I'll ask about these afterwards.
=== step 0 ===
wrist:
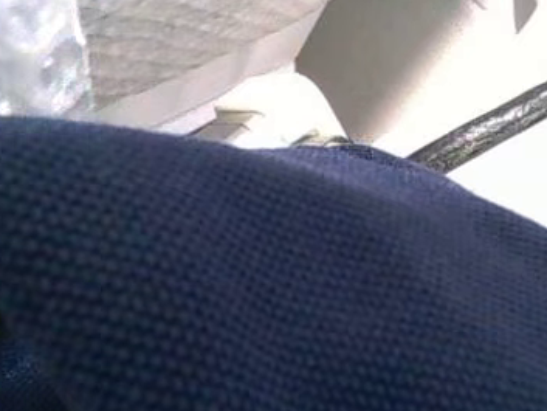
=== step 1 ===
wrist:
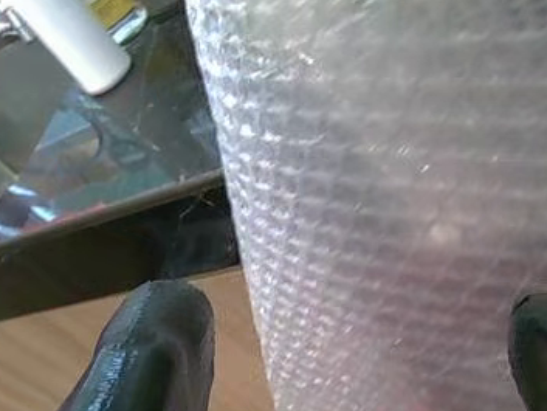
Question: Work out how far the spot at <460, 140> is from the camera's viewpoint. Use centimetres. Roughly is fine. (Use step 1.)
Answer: ~12 cm

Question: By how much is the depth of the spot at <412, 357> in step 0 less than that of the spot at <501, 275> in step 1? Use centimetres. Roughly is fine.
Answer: 8 cm

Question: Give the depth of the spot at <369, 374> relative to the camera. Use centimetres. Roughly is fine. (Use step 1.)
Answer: ~20 cm

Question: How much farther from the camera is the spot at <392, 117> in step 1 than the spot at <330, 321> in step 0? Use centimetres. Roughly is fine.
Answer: 7 cm

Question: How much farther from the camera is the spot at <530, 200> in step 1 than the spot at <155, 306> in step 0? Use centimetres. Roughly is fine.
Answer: 6 cm

